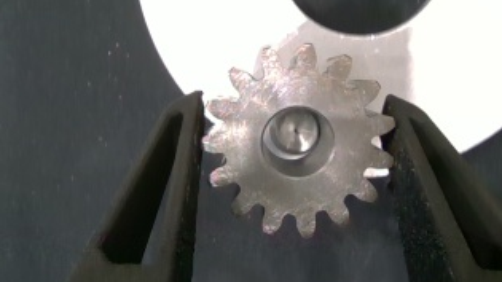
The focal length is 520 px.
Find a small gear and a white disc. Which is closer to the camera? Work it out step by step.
Small gear: at (292, 136), depth ≈ 11.7 cm
White disc: at (469, 58), depth ≈ 15.5 cm
Compare the depths: 11.7 < 15.5
Closer to the camera: small gear
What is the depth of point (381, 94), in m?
0.158
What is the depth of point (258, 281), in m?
0.179
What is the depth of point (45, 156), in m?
0.174
